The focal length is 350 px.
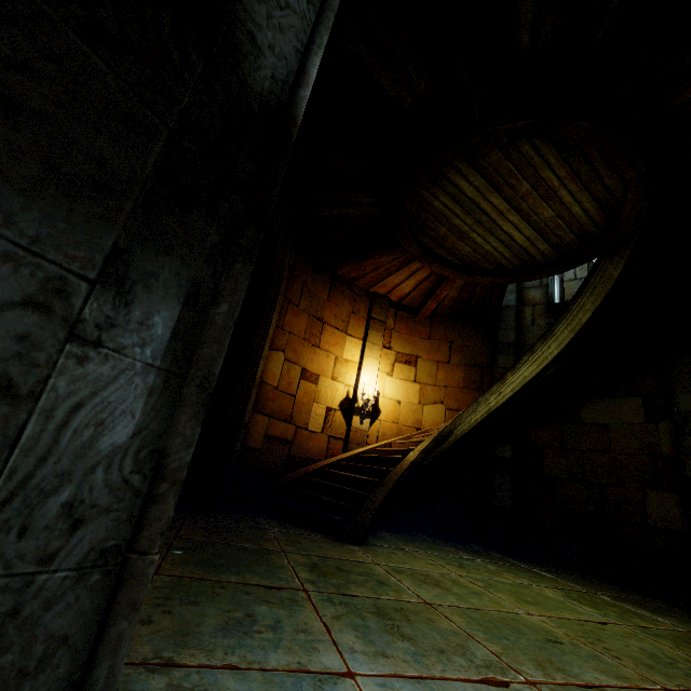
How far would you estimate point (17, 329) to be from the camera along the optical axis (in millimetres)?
535

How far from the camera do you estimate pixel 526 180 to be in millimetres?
5121

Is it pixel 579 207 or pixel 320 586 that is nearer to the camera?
pixel 320 586

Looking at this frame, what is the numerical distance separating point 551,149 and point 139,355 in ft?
18.6

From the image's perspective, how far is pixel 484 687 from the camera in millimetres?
1857

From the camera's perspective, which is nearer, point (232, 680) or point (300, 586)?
point (232, 680)

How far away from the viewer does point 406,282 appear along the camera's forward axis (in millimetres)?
8812

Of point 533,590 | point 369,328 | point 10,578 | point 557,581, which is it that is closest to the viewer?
point 10,578

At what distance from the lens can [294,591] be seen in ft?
8.80

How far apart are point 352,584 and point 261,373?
14.6 ft

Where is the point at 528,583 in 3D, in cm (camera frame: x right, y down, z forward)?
(245, 319, 463)

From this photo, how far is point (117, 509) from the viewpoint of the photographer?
0.65 metres

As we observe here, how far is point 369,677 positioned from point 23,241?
89.5 inches

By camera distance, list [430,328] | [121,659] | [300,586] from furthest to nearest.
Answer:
[430,328] → [300,586] → [121,659]

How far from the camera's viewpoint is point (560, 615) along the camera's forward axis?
345 centimetres

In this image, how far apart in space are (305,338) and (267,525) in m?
4.08

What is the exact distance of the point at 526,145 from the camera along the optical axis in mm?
4621

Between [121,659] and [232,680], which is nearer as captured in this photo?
[121,659]

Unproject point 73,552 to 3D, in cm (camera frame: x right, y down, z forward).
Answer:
(-46, 35, 59)

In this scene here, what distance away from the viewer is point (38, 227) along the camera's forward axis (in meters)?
0.56

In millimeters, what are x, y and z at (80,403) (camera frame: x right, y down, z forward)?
(-462, 101, 602)

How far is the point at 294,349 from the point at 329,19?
21.9 feet

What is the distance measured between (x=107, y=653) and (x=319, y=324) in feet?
25.8
